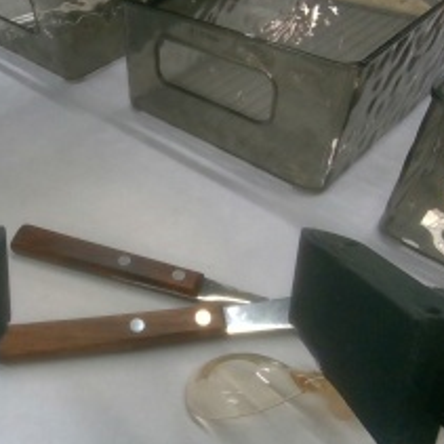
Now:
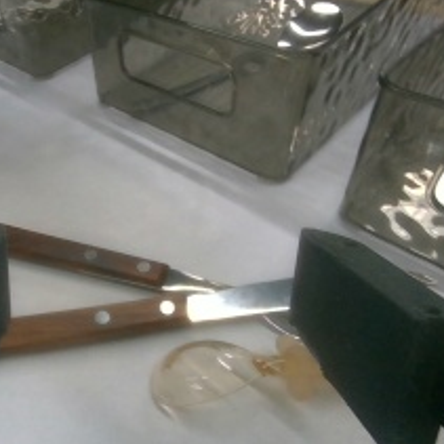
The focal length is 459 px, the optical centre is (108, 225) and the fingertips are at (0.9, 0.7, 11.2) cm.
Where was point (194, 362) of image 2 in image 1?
[231, 375]
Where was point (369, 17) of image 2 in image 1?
[416, 28]
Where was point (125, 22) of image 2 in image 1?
[162, 26]
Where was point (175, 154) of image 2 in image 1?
[208, 161]
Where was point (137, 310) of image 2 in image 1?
[172, 319]
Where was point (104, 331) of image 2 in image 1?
[139, 339]
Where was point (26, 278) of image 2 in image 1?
[59, 283]
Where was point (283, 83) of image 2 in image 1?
[325, 92]
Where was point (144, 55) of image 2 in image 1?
[178, 60]
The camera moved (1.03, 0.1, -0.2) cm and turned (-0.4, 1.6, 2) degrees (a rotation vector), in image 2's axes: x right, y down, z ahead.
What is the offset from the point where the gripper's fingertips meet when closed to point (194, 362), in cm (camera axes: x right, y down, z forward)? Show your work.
Match in image 1: (231, 375)
Lens distortion: small
Without the rotation = (231, 375) rotated by (0.4, -1.6, -2) degrees = (222, 366)
Shift in x = 222 - 194 = 28 px
Pixels from centre = 222 - 108 = 114 px
Depth = (focal length * move right - pixels from centre * move ahead) / shift = (459 * 1.03 - 114 * (-0.2)) / 28 = (472.77 - (-22.8)) / 28 = 495.57 / 28 = 17.7 cm
Right of the camera = (x - centre x) * depth / focal length = (194 - 108) * 17.7 / 459 = 3.3 cm
Down from the camera = (y - centre y) * depth / focal length = (362 - 225) * 17.7 / 459 = 5.3 cm
From the fingertips = (right, down, depth) - fingertips = (3.3, 5.3, 17.7) - (0.9, 0.7, 11.2) = (2.4, 4.6, 6.5) cm
Between the fingers? no
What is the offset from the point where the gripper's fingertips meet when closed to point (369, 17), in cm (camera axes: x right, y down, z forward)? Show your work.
Match in image 1: (416, 28)
Lens distortion: small
Without the rotation = (416, 28) rotated by (0.4, -1.6, -2) degrees = (392, 17)
Shift in x = 392 - 369 = 23 px
Pixels from centre = 392 - 108 = 284 px
Depth = (focal length * move right - pixels from centre * move ahead) / shift = (459 * 1.03 - 284 * (-0.2)) / 23 = (472.77 - (-56.8)) / 23 = 529.57 / 23 = 23.0 cm
Right of the camera = (x - centre x) * depth / focal length = (369 - 108) * 23.0 / 459 = 13.1 cm
Down from the camera = (y - centre y) * depth / focal length = (17 - 225) * 23.0 / 459 = -10.4 cm
From the fingertips = (right, down, depth) - fingertips = (13.1, -10.4, 23.0) - (0.9, 0.7, 11.2) = (12.2, -11.1, 11.8) cm
Between the fingers? no
